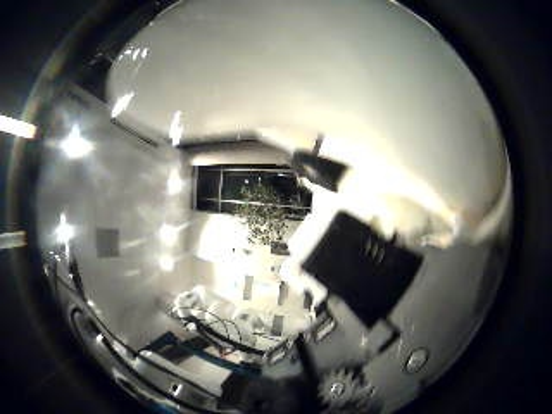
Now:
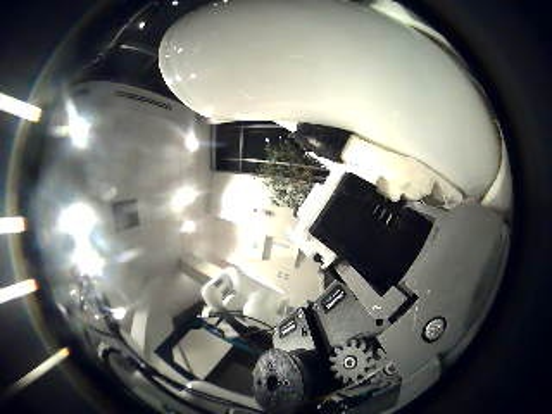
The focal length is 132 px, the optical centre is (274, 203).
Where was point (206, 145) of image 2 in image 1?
[187, 186]
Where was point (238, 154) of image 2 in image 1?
[218, 195]
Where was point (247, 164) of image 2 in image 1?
[226, 205]
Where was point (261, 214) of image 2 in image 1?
[239, 253]
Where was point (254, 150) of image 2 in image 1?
[232, 192]
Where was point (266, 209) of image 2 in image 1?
[243, 248]
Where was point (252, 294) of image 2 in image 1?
[214, 304]
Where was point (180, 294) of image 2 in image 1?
[159, 331]
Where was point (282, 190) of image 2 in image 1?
[257, 229]
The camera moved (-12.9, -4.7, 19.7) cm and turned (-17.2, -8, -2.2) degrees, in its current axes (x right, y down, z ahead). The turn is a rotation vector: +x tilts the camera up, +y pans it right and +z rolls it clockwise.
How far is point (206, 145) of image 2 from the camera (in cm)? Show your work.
Same point in image 1: (187, 186)
Lens distortion: too large to triangulate
Depth by eye ≈ 335.0 cm
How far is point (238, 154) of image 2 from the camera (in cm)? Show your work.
Same point in image 1: (218, 195)
Lens distortion: small
Corrected for the turn = (218, 195) rotated by (17.2, 8, 2.2) degrees = (237, 153)
Disparity in x = 237 - 238 = -1 px, too small to triangulate
Depth by eye ≈ 359.3 cm
